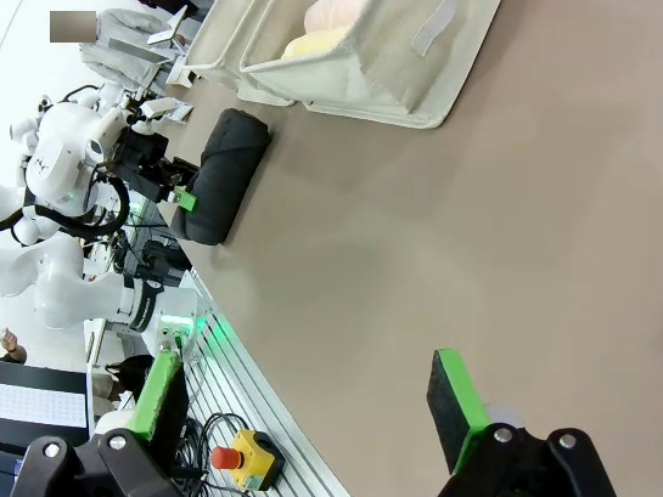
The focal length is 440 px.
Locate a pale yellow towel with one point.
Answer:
[314, 41]

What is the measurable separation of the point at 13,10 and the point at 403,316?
5379mm

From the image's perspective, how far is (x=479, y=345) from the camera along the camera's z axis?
0.30 meters

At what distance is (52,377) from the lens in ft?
3.75

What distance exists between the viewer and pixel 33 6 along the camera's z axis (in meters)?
3.54

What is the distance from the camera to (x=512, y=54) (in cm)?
34.0

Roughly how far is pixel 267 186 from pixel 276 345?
24.1 centimetres

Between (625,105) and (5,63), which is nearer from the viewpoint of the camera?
(625,105)

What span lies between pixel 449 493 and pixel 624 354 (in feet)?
0.67

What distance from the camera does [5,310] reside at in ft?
9.60

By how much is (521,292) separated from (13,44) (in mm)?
5369

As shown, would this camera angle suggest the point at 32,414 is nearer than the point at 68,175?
No

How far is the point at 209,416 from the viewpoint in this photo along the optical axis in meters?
0.87

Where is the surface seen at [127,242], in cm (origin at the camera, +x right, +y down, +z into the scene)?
(-100.2, -2.9, 200.4)

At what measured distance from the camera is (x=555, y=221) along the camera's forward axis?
0.28 m

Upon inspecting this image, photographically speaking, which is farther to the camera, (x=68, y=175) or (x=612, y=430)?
(x=68, y=175)

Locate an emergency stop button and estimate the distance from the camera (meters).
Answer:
[247,456], 0.634 meters

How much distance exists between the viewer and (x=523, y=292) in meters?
0.28

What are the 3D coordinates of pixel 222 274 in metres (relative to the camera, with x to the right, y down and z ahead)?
(-0.167, 0.039, 0.657)
